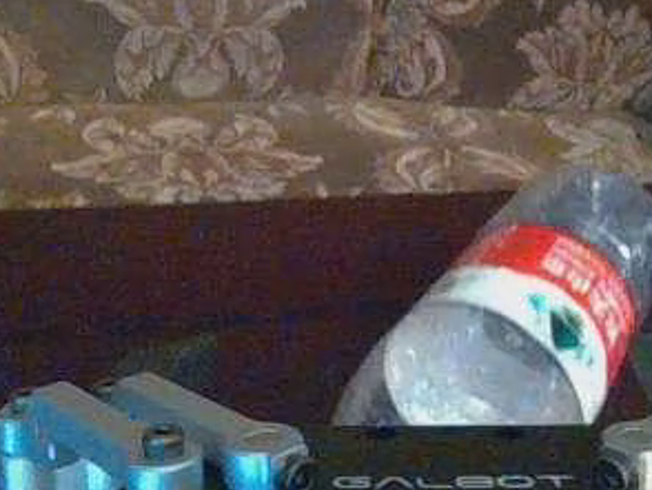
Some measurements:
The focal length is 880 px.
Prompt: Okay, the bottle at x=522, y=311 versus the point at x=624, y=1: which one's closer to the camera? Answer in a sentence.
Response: For the bottle at x=522, y=311 versus the point at x=624, y=1, closer to the camera is the bottle at x=522, y=311.

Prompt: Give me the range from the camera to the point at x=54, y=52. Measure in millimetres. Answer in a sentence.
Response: In this image, the depth of the point at x=54, y=52 is roughly 1170 millimetres.

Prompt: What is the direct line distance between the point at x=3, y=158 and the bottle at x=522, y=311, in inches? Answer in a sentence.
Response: The distance from the point at x=3, y=158 to the bottle at x=522, y=311 is 37.1 inches.

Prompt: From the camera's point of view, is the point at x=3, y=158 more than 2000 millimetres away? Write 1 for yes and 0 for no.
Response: 0

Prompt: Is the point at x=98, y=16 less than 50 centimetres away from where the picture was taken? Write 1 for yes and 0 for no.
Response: 0

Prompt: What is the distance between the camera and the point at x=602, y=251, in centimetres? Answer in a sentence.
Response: The camera sees the point at x=602, y=251 at a depth of 28.3 centimetres.

